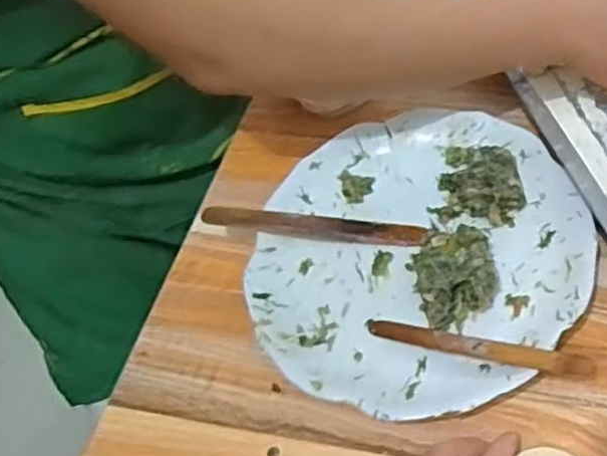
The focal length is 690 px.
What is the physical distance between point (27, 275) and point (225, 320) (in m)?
0.250

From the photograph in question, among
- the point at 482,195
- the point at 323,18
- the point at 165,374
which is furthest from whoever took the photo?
the point at 165,374

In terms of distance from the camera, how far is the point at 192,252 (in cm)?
52.9

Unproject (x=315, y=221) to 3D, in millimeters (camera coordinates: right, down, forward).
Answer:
(11, -5, 489)

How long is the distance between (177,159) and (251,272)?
0.221 meters

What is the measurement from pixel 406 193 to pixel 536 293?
120 mm

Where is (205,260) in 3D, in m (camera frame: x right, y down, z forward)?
(-0.063, 0.022, 0.522)

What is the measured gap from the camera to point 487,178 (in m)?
0.452

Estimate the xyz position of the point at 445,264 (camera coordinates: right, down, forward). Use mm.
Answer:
(87, 22, 417)

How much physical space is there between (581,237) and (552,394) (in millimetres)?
99

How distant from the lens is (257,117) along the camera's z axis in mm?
571

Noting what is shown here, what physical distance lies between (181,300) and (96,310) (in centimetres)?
16.3

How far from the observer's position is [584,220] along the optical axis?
41.7cm

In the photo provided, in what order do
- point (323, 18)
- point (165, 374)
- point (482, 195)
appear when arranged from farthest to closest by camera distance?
point (165, 374) → point (482, 195) → point (323, 18)

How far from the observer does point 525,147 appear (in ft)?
1.514

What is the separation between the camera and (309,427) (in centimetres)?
43.7

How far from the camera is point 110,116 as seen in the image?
0.641 m

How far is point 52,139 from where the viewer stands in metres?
0.642

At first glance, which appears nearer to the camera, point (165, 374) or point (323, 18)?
point (323, 18)

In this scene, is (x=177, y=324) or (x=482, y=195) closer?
(x=482, y=195)

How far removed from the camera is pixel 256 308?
45.6cm

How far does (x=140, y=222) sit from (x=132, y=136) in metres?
0.074

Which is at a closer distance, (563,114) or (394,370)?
(394,370)
